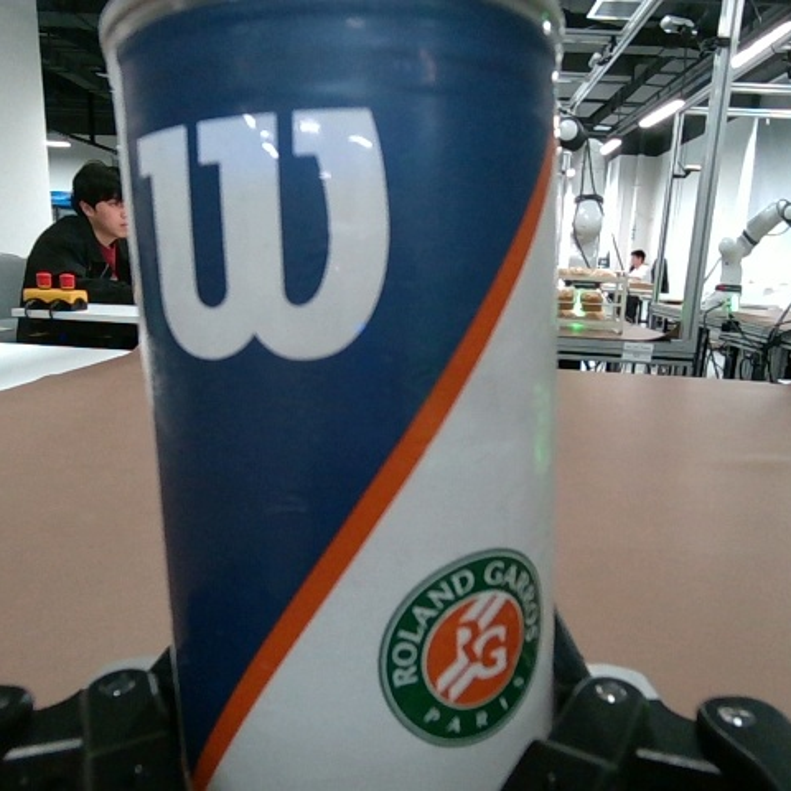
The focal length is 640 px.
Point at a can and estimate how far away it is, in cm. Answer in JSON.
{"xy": [340, 160], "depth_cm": 7.7}
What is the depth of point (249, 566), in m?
0.089
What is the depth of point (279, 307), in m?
0.081
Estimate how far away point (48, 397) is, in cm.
75.7
